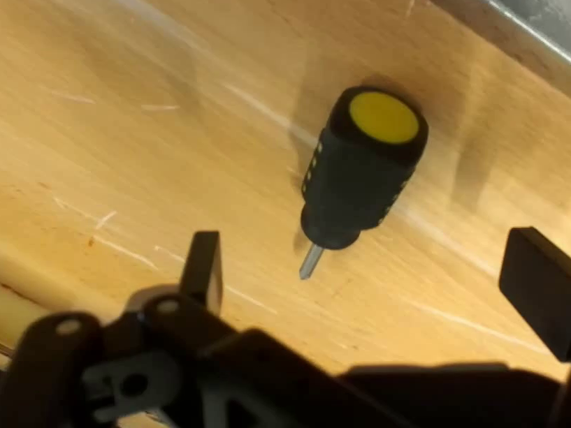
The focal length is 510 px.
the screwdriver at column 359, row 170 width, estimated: 1in
